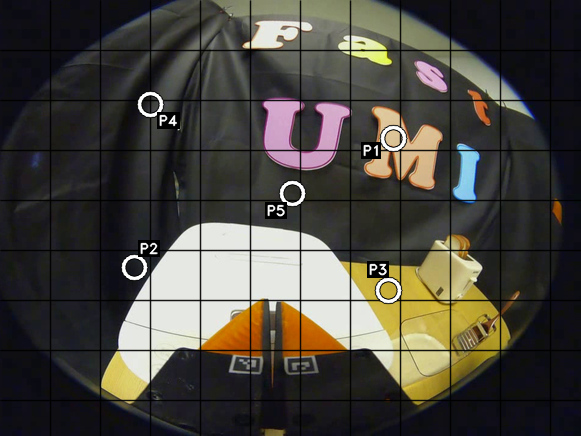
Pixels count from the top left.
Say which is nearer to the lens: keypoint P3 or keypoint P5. Keypoint P3
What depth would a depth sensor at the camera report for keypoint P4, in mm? Around 373 millimetres
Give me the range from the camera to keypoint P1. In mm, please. Around 585 millimetres
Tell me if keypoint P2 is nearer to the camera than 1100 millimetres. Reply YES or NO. YES
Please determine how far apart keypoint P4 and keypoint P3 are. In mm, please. Around 978 millimetres
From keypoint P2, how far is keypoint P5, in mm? Around 643 millimetres
